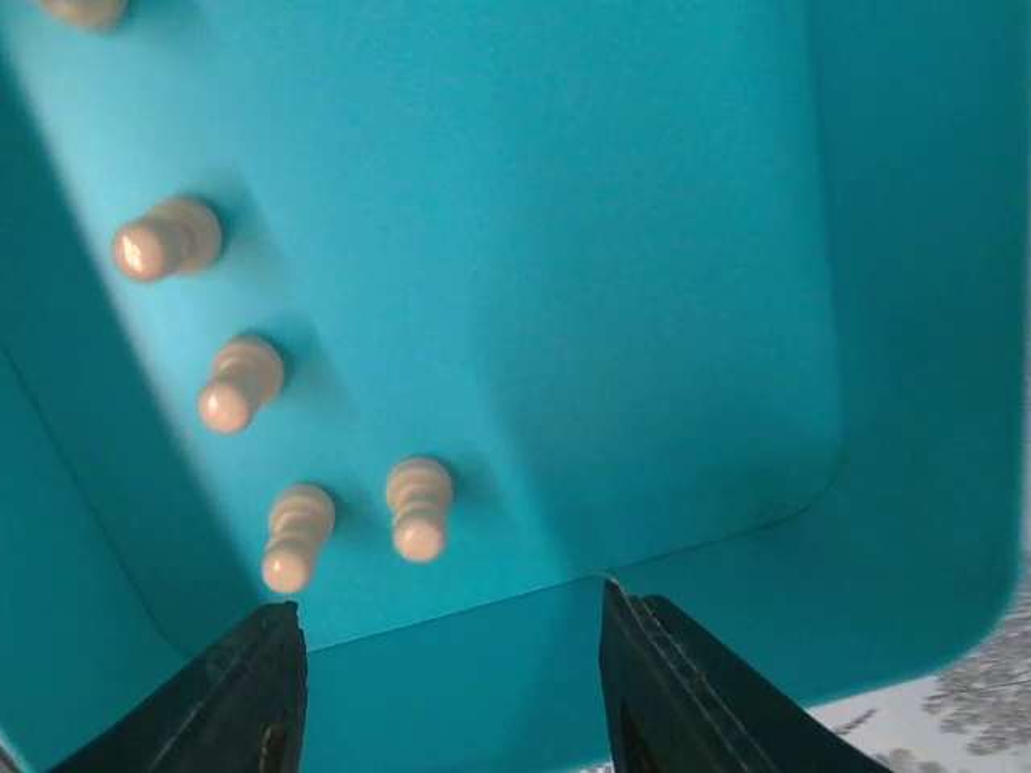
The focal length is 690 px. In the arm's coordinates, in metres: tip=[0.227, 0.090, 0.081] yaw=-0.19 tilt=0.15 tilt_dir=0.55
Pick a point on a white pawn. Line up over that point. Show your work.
White pawn: pixel (419, 479)
Spot straight below the gripper: (436, 431)
Error right in the image ≈ -0.005 m
Error up in the image ≈ -0.010 m
Image right, in the arm's axes = (cos(yaw), sin(yaw)) = (cos(-0.19), sin(-0.19)) = (0.982, -0.189)
Image up, in the arm's axes = (-sin(yaw), cos(yaw)) = (0.189, 0.982)
Move = error right · image right + error up · image up = -0.005 · (0.982, -0.189) + (-0.010) · (0.189, 0.982) = (-0.007, -0.009) m
Goal = tip + move = (0.227, 0.090) + (-0.007, -0.009) = (0.220, 0.081) m
Length of the move = √((-0.007)² + (-0.009)²) = 0.011 m
Lined up before the move (within 0.02 m)? 0.011 < 0.02, so yes
